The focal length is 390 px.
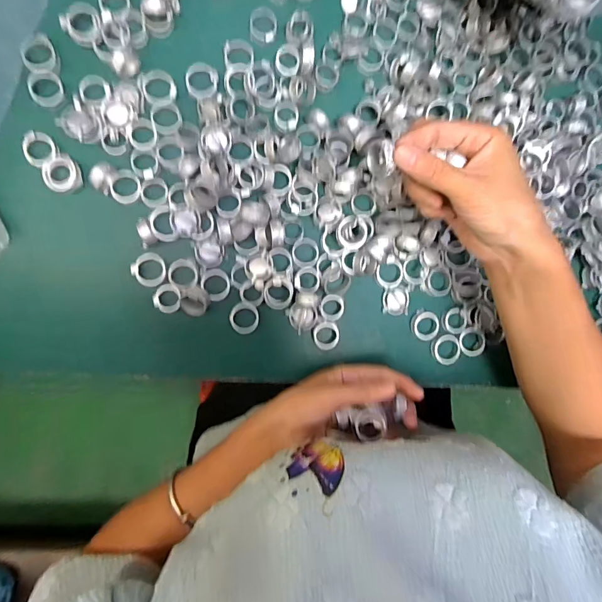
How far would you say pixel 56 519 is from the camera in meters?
1.072

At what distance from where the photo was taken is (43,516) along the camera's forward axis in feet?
3.462

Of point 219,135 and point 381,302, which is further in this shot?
point 381,302

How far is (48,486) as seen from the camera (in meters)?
1.029

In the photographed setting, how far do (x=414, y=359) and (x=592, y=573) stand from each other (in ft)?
0.660

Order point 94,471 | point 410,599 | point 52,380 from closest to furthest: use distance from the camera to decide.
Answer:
point 410,599 → point 52,380 → point 94,471

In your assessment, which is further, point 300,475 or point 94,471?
point 94,471

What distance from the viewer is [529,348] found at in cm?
31.7

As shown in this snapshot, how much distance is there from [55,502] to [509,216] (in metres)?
1.266

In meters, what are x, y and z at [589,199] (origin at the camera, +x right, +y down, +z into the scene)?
(0.289, -0.103, 0.386)

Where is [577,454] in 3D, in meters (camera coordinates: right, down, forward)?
(0.235, 0.129, 0.341)

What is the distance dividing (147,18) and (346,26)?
17.7 centimetres

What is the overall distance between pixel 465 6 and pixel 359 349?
350 mm

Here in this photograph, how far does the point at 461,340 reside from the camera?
0.386 metres

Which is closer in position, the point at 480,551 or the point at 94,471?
the point at 480,551

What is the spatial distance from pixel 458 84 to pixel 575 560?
0.387 meters

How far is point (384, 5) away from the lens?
0.348 meters

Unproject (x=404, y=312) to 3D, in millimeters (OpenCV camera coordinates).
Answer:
(101, 10, 380)

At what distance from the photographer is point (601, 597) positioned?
200 mm

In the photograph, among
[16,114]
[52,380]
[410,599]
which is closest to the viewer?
[410,599]

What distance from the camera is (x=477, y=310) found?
38.1cm

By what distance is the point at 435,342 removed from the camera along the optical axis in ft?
1.253

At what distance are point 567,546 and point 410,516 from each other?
82 millimetres
